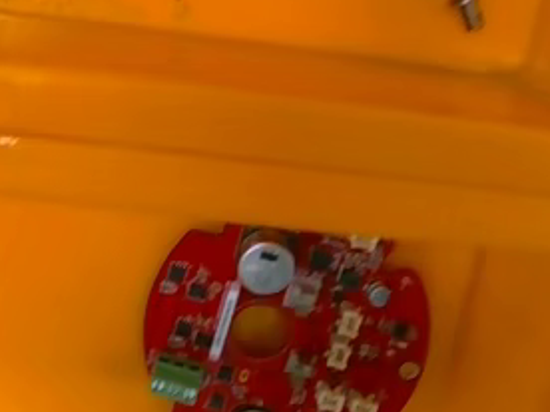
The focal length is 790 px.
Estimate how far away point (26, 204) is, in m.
0.245
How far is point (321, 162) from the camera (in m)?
0.178
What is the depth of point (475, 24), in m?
0.228
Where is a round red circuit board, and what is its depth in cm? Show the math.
Position in the image: (347, 343)
Edge pixels: (145, 336), (423, 362)
Span in the image = sqrt((423 - 145)^2 + (362 - 336)^2) = 279 px
True span: about 9.1 cm
Depth = focal length * true span / span in the image = 790 * 9.1 / 279 = 25.8 cm
